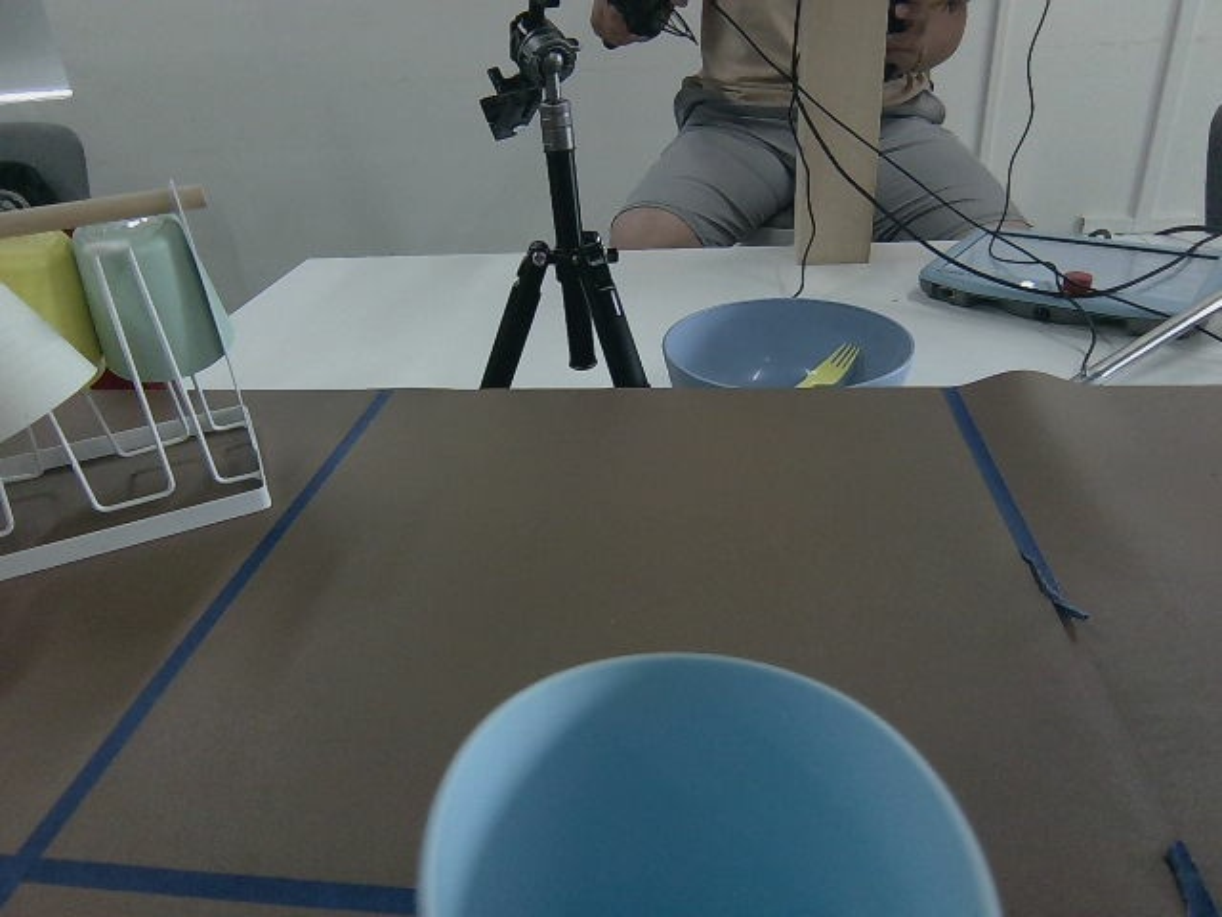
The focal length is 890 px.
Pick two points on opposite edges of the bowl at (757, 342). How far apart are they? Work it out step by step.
True size ≈ 19.6 cm
Edge pixels: (663, 342), (913, 342)
Apparent size = 913 − 663 = 250 px
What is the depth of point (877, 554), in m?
0.45
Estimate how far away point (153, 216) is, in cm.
48.3
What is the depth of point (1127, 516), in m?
0.46
